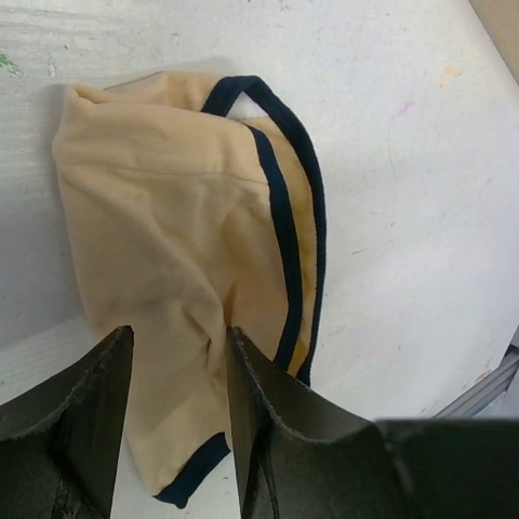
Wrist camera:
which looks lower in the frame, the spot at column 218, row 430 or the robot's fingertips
the spot at column 218, row 430

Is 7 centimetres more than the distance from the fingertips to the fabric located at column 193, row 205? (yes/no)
yes

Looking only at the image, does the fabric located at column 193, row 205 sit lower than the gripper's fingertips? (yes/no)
no

